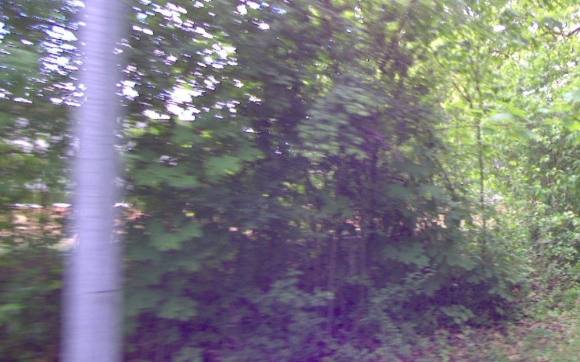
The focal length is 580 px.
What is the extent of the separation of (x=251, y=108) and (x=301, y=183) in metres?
1.00

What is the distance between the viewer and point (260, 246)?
4125mm

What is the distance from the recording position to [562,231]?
726 cm

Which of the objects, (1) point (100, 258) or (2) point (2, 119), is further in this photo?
(1) point (100, 258)

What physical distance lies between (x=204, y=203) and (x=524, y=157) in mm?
5623

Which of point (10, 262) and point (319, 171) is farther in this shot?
point (319, 171)

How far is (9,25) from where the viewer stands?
10.1ft

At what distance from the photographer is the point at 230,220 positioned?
3686 mm

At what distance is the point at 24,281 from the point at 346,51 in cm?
271

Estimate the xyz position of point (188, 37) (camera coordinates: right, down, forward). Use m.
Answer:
(-0.67, -0.92, 3.94)

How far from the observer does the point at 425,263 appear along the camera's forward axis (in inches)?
194

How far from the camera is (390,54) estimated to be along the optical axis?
454 centimetres

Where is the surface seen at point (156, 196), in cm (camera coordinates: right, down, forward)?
(-77, 9, 340)

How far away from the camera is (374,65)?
455 cm

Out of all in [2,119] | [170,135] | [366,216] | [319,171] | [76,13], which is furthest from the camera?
[319,171]

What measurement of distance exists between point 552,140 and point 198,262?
6674 millimetres

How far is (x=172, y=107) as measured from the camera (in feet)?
12.9

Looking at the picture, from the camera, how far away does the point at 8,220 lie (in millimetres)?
3810

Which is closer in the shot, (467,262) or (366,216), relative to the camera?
(366,216)

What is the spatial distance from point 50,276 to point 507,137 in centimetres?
651

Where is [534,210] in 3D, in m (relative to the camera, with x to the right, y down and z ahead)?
(3.34, 0.39, 7.79)

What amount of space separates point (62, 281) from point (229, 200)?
175cm

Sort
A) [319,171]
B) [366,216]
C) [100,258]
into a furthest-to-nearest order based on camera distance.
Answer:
[319,171], [366,216], [100,258]
